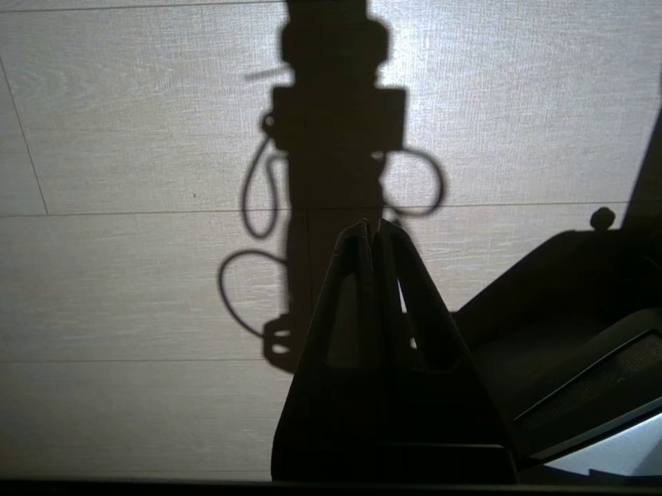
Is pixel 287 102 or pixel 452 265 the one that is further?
pixel 452 265

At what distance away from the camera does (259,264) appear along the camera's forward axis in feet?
1.664

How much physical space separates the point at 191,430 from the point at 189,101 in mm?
437

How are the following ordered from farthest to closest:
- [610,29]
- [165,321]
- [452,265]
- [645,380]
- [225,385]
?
[225,385], [165,321], [452,265], [610,29], [645,380]

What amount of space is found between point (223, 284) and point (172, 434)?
259mm

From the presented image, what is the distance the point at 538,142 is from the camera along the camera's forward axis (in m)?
0.448

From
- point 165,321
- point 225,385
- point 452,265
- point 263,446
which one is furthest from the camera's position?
point 263,446

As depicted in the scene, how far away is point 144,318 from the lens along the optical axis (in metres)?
0.542

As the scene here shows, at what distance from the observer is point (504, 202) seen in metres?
0.474

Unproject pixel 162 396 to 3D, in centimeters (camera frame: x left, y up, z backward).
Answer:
(22.4, -19.7, -59.2)

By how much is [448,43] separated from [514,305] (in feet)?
0.968

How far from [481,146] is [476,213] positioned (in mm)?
72

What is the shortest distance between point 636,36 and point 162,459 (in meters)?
0.761

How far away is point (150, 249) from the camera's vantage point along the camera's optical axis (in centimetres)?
50.4

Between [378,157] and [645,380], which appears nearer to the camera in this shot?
[645,380]

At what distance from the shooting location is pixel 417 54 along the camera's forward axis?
0.419 m

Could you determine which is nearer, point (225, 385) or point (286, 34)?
point (286, 34)

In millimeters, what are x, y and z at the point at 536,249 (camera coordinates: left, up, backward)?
(-226, -2, -493)

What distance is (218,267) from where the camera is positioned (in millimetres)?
511

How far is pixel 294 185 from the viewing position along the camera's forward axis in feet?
1.542

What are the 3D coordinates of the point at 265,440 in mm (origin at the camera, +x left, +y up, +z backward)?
(91, -267, -618)

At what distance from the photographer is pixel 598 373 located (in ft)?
1.053

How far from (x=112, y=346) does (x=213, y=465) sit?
0.230 meters
